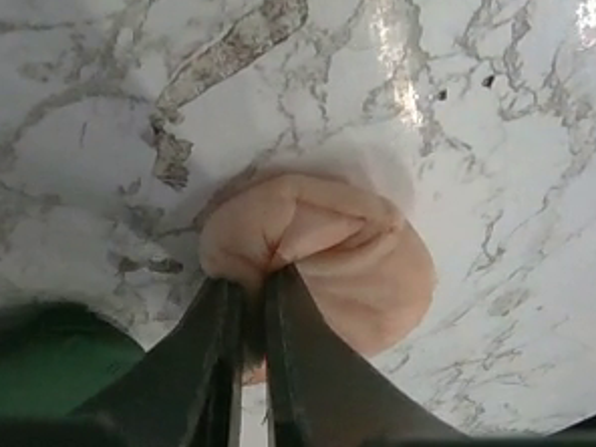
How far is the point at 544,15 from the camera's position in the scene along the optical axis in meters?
0.127

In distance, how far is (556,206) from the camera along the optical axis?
18.3 centimetres

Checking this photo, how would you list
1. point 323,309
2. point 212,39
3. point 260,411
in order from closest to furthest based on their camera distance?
1. point 212,39
2. point 323,309
3. point 260,411

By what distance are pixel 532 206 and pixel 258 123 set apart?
82 mm

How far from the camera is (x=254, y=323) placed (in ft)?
0.477

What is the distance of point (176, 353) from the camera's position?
99 mm

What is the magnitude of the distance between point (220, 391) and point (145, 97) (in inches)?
1.64

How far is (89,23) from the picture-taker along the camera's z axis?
0.096 meters

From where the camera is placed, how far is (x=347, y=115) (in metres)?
0.129

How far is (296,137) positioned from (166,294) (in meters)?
0.044

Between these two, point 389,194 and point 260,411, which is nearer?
point 389,194

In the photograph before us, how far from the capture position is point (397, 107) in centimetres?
13.3

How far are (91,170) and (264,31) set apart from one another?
0.110ft

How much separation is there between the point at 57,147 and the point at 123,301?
4.5 centimetres

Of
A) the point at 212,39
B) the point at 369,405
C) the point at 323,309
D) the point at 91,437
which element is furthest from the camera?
the point at 323,309

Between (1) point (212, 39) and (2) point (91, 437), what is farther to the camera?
(1) point (212, 39)

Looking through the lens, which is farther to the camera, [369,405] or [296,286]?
[296,286]

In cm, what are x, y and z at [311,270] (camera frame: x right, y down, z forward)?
(0.2, 0.8, 14.3)

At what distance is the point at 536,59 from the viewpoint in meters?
0.136

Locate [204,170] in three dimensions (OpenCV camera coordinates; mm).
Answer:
(-15, -9, 127)

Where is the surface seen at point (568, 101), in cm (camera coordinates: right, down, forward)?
(5.1, -2.3, 15.0)

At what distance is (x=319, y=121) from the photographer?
0.420ft
